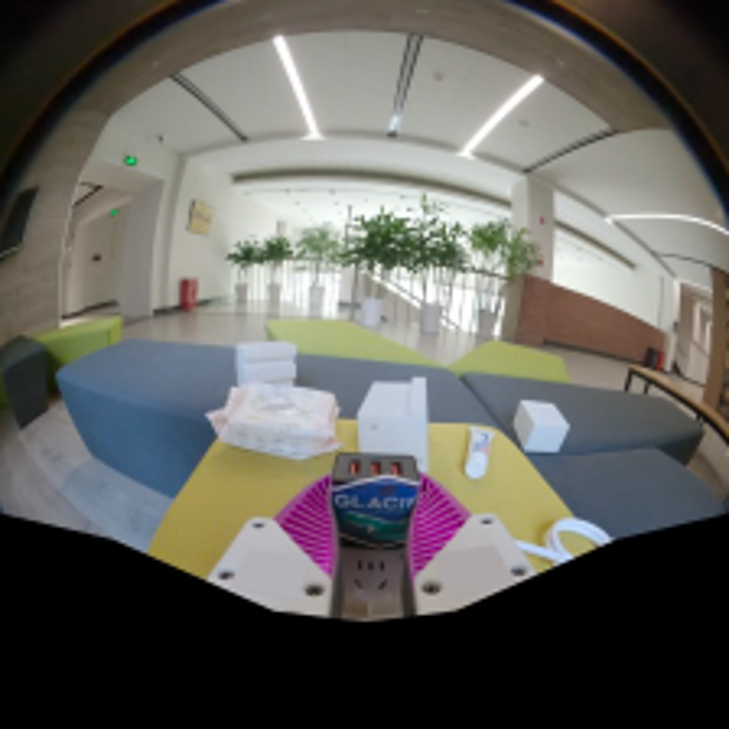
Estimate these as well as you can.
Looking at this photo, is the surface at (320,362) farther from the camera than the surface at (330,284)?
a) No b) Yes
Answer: a
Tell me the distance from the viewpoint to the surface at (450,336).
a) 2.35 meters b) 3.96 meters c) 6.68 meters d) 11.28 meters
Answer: b
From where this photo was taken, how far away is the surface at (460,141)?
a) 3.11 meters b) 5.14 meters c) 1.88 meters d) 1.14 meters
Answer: a
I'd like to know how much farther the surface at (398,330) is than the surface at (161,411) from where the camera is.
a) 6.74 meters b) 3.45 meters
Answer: b
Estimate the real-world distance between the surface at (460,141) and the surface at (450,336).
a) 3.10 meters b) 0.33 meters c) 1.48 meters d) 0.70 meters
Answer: a
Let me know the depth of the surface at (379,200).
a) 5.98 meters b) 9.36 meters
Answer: a
